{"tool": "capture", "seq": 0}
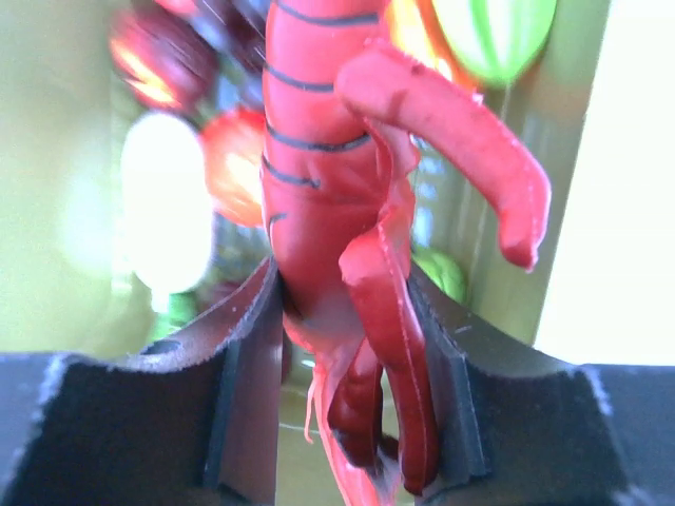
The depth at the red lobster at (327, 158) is 105 millimetres.
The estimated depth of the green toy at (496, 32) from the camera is 206 millimetres.
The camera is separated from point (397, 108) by 92 millimetres.
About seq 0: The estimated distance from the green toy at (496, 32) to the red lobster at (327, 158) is 155 millimetres.
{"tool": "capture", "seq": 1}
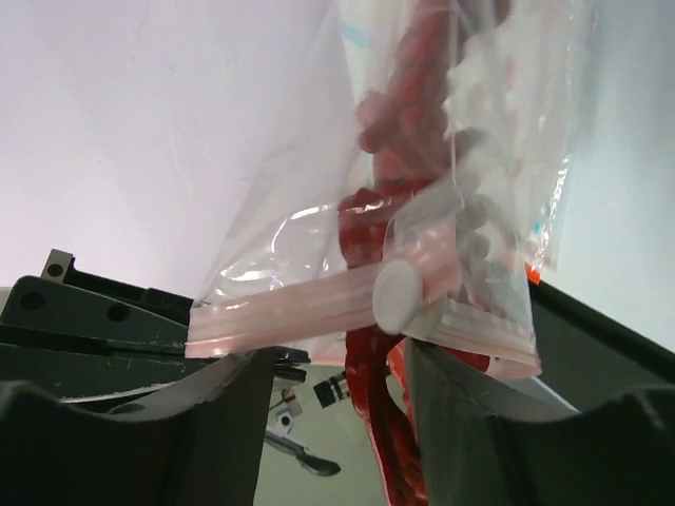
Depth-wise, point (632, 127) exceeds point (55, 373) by 149 millimetres.
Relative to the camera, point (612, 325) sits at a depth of 400 millimetres.
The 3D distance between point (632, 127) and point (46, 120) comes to 746 millimetres.
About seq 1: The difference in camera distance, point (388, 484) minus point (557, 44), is -201 millimetres.
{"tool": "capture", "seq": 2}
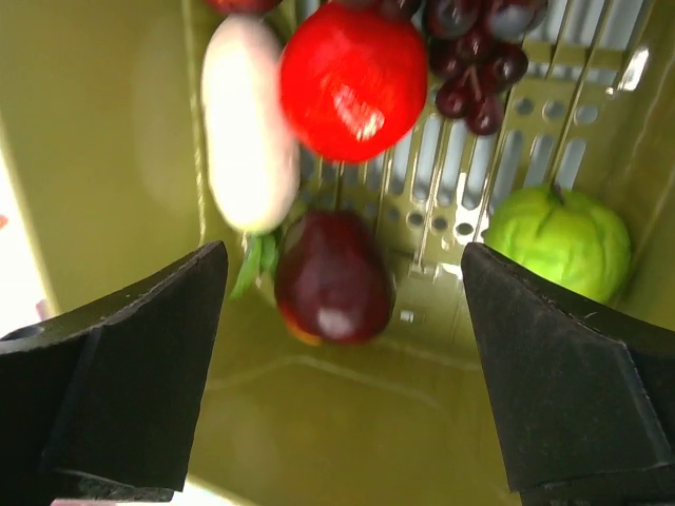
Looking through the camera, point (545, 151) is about 220 millimetres away.
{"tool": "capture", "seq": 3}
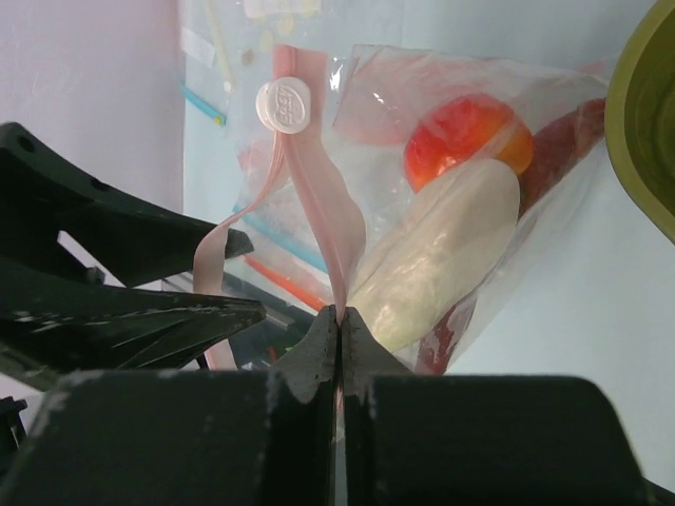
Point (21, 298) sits 145 millimetres from the camera.
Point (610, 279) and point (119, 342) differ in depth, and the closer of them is point (119, 342).
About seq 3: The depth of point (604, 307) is 380 millimetres.
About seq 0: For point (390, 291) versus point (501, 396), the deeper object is point (390, 291).
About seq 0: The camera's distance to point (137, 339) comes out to 377 millimetres.
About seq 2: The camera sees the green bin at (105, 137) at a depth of 197 millimetres.
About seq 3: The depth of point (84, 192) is 192 millimetres.
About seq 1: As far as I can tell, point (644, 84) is 288 millimetres from the camera.
